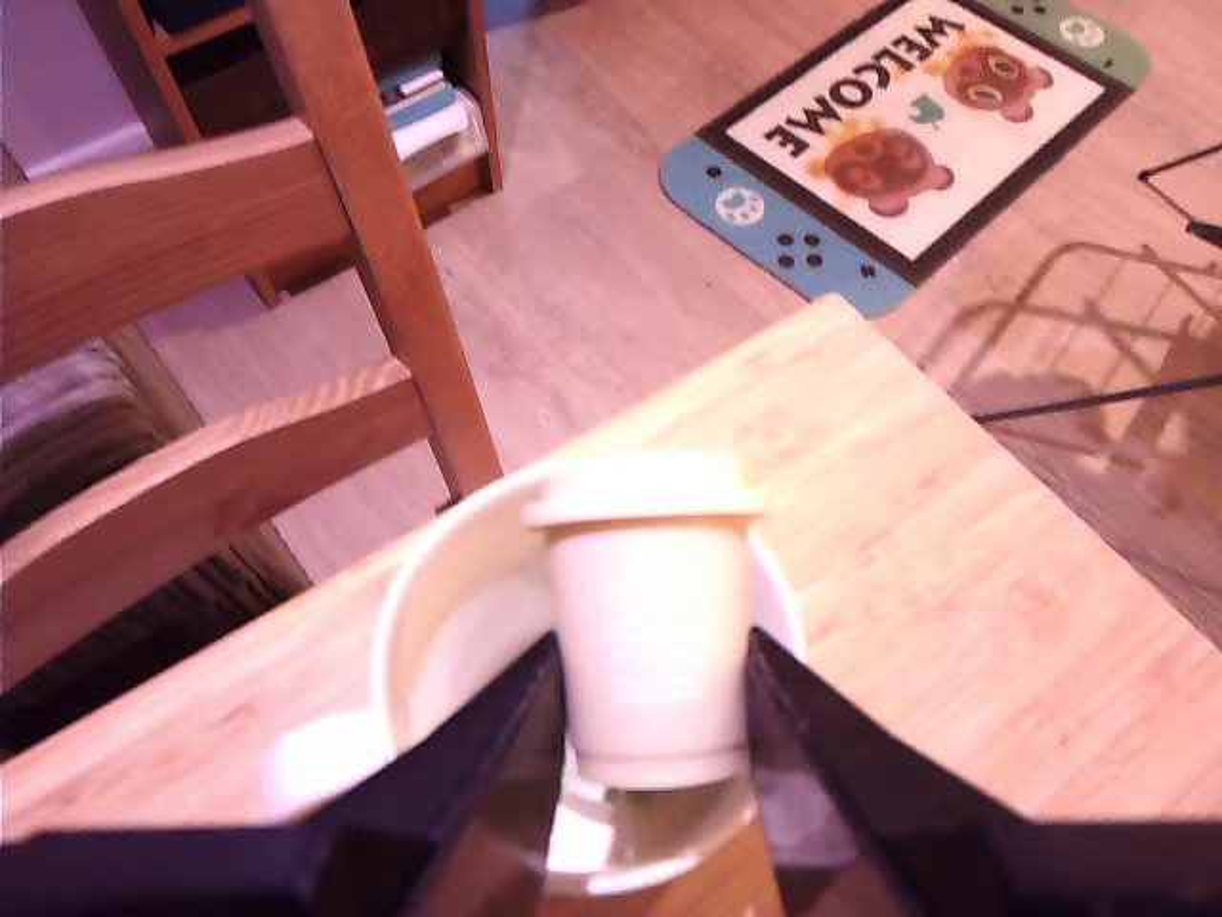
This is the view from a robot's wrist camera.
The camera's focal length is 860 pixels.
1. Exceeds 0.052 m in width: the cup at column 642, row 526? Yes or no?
No.
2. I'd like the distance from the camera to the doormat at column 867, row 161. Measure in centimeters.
Approx. 139.5 cm.
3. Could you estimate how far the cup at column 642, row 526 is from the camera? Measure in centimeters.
Approx. 10.7 cm.
